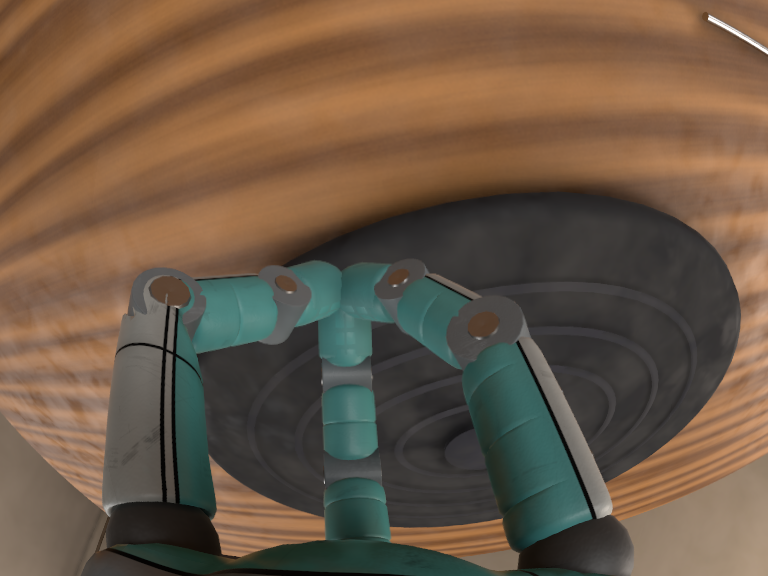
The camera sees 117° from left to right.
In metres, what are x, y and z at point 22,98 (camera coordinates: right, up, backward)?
(-0.242, 0.127, -0.145)

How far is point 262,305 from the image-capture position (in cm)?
9.0

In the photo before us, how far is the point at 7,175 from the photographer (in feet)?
0.566

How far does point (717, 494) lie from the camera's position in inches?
40.63

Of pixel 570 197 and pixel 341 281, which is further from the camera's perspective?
pixel 570 197

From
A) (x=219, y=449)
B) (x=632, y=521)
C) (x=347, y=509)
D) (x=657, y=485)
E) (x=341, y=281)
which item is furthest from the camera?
(x=632, y=521)

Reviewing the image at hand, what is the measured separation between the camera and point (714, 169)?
16.6cm

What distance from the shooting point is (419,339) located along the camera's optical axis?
9.5 cm

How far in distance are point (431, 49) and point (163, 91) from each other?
139 mm

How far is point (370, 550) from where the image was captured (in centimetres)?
2.8

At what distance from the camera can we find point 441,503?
314mm

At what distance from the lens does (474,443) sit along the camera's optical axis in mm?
240

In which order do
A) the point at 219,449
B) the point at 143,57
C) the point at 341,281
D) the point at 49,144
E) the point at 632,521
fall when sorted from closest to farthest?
the point at 341,281 < the point at 143,57 < the point at 49,144 < the point at 219,449 < the point at 632,521

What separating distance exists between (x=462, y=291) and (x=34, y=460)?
249.3cm

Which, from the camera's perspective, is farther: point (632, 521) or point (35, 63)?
point (632, 521)

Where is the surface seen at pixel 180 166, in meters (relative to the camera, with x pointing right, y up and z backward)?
(-0.112, 0.067, -0.179)

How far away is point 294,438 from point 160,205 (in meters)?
0.184

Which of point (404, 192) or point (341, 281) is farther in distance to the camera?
point (404, 192)

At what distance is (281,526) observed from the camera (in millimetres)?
422

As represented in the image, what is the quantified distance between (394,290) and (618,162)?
0.525 ft

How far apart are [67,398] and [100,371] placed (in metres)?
0.110

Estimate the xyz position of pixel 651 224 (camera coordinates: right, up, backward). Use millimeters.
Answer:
(144, 34, -165)

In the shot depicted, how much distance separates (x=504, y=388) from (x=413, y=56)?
15.2 centimetres
